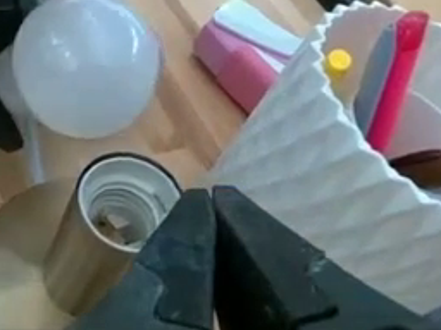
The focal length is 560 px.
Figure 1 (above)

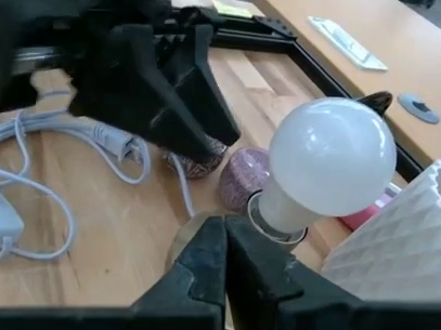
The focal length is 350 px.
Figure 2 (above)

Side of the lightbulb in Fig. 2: right.
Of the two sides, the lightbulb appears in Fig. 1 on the left.
